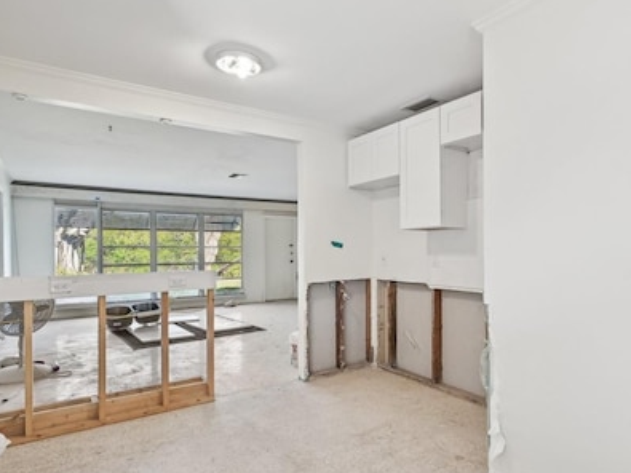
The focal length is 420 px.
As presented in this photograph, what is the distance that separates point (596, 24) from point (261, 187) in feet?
22.5

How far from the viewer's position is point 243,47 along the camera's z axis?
8.54 ft

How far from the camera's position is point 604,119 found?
1613 millimetres

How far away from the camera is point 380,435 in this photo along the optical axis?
2646 mm

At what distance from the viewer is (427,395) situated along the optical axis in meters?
3.34

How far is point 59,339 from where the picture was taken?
6004 millimetres

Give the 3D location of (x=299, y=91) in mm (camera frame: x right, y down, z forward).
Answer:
(-95, -1095, 3281)

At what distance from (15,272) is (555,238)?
8595 mm

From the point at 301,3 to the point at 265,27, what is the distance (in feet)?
1.02

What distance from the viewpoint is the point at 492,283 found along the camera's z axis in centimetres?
207

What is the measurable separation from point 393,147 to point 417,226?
2.41ft

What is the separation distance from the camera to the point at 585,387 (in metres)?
1.64

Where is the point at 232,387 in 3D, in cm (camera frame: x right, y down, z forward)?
(-71, 135, 379)

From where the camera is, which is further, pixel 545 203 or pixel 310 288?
pixel 310 288

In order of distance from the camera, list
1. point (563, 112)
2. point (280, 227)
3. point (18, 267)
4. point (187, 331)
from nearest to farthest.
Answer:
point (563, 112) → point (187, 331) → point (18, 267) → point (280, 227)

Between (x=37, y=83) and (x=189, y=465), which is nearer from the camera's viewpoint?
(x=189, y=465)

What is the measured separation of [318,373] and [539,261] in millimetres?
2673

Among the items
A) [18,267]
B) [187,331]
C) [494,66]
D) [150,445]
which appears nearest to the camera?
[494,66]

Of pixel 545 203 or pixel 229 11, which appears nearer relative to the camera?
pixel 545 203

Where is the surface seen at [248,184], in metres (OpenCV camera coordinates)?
(-1.14, -0.91, 7.76)

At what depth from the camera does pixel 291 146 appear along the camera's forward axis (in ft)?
16.1

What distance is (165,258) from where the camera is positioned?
9075 mm

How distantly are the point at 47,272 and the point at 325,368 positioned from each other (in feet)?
20.6
